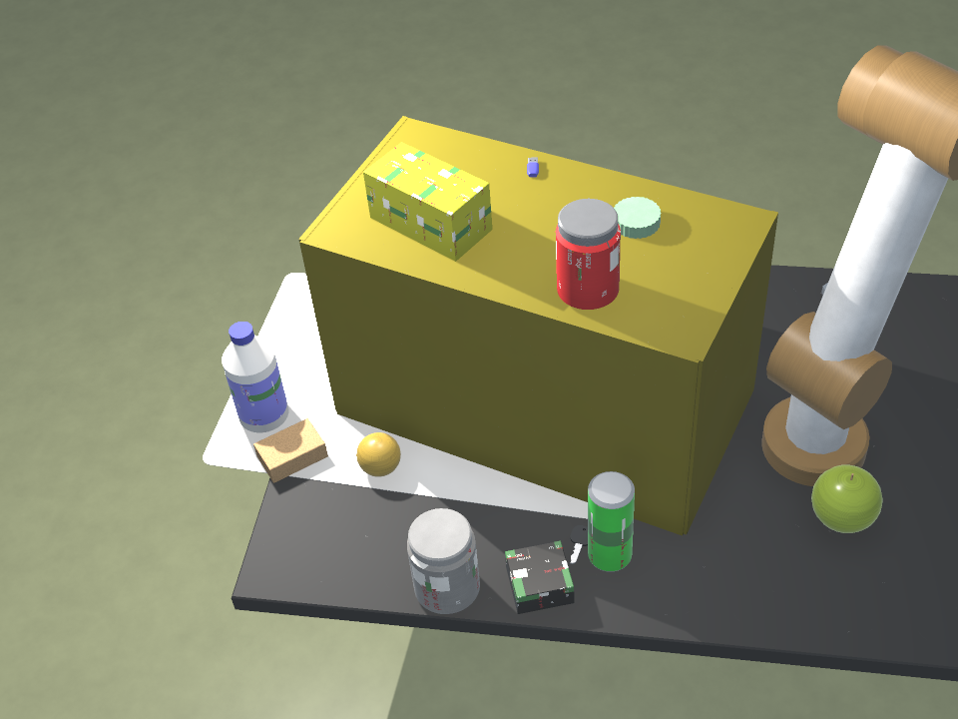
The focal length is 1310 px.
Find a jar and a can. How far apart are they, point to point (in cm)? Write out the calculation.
Jar: at (588, 254), depth ≈ 136.9 cm
Can: at (610, 520), depth ≈ 149.3 cm
Gap in the image plane ≈ 29.5 cm
Depth gap = 149.3 − 136.9 = 12.4 cm
Distance = √(gap in the image plane² + depth gap²) = √(29.5² + 12.4²) = 32.0 cm
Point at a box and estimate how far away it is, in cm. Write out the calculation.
Location: (428, 201)
Edge pixels: (366, 169), (490, 231)
Span in pixels = √((490 − 366)² + (231 − 169)²) = 139 px
Physical span ≈ 16.0 cm
Depth = focal length × physical span ÷ span in pixels = 1310 × 16.0 ÷ 139 = 150.8 cm
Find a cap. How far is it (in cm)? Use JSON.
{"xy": [638, 217], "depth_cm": 151.1}
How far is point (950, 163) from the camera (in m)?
1.35
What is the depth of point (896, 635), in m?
1.49
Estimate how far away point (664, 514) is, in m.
1.59
